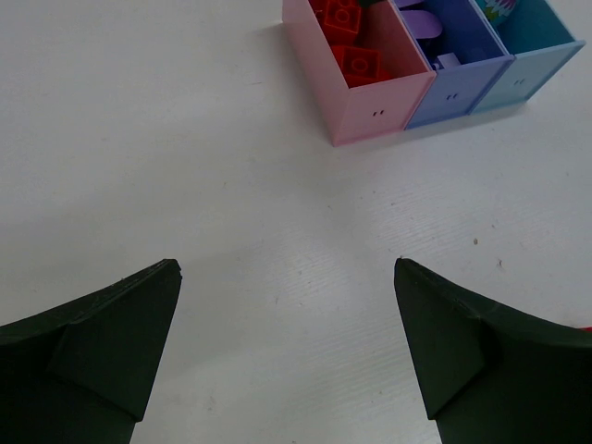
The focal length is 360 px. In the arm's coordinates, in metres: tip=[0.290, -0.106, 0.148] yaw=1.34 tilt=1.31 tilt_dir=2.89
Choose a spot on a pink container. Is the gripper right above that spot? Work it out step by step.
Pink container: at (366, 111)
Spot straight below the gripper: (277, 321)
Error right in the image ≈ 0.070 m
Error up in the image ≈ 0.165 m
Image right, in the arm's axes = (cos(yaw), sin(yaw)) = (cos(1.34), sin(1.34)) = (0.229, 0.973)
Image up, in the arm's axes = (-sin(yaw), cos(yaw)) = (-0.973, 0.229)
Move = error right × image right + error up × image up = 0.070 × (0.229, 0.973) + 0.165 × (-0.973, 0.229) = (-0.145, 0.106) m
New position = tip + move = (0.290, -0.106) + (-0.145, 0.106) = (0.145, 0.000) m
Distance to move = √((-0.145)² + 0.106²) = 0.180 m
Lined up (within 0.02 m)? 0.180 ≥ 0.02, so no
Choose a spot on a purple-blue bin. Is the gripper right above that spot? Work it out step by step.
Purple-blue bin: at (459, 87)
Spot straight below the gripper: (277, 321)
Error right in the image ≈ 0.153 m
Error up in the image ≈ 0.192 m
Image right, in the arm's axes = (cos(yaw), sin(yaw)) = (cos(1.34), sin(1.34)) = (0.229, 0.973)
Image up, in the arm's axes = (-sin(yaw), cos(yaw)) = (-0.973, 0.229)
Move = error right × image right + error up × image up = 0.153 × (0.229, 0.973) + 0.192 × (-0.973, 0.229) = (-0.152, 0.193) m
New position = tip + move = (0.290, -0.106) + (-0.152, 0.193) = (0.138, 0.087) m
Distance to move = √((-0.152)² + 0.193²) = 0.246 m
Lined up (within 0.02 m)? 0.246 ≥ 0.02, so no
